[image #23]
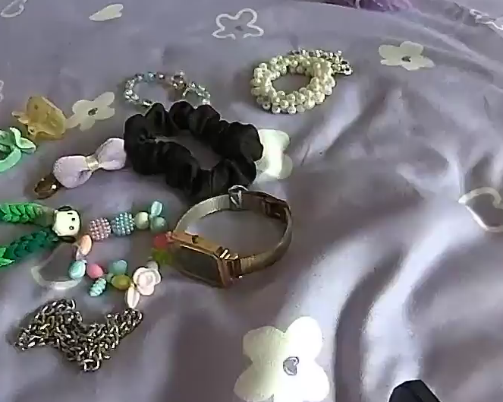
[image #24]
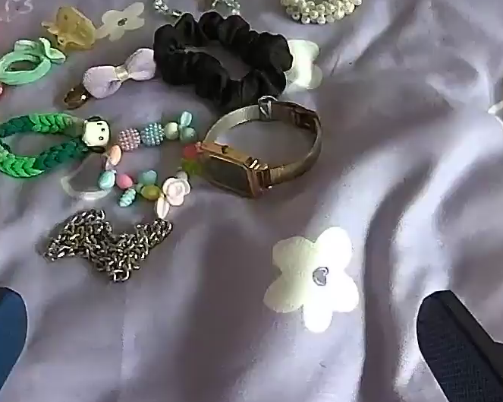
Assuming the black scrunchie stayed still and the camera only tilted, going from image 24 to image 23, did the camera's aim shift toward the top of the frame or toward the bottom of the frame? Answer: toward the top of the frame
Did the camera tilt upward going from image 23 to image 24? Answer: no
